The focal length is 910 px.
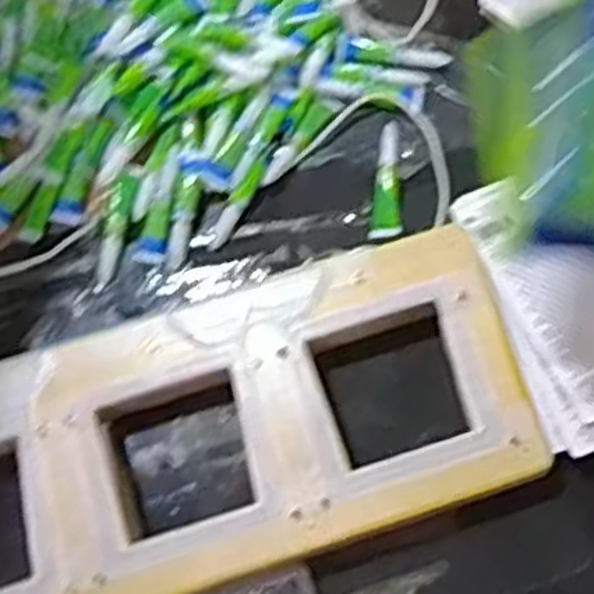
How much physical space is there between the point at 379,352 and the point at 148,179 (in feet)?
0.659

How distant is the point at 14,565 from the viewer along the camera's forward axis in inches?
22.58

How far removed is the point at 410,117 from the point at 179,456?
28.2 centimetres

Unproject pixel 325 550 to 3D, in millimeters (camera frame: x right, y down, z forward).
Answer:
(18, 151, 552)

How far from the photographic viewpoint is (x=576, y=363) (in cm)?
54.5

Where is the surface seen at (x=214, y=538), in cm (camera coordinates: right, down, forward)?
(-4.7, 14.2, 55.4)

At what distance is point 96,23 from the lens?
67.8 cm

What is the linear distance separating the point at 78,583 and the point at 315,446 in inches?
6.09

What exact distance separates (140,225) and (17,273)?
0.297 ft

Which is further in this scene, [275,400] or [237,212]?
[237,212]

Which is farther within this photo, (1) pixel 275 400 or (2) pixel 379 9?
(2) pixel 379 9

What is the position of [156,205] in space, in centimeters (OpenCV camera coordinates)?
(-9.4, -6.3, 64.8)

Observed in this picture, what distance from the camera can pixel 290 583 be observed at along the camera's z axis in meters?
0.556

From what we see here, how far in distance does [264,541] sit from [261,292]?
0.500 ft

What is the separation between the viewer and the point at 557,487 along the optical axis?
0.557 meters

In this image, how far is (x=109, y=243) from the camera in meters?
0.653

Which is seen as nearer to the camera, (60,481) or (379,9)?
(60,481)

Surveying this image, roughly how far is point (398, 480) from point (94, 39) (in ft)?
1.242

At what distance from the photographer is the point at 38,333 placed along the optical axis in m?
0.651

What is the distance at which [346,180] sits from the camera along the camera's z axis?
25.63 inches

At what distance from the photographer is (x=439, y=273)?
1.886 ft
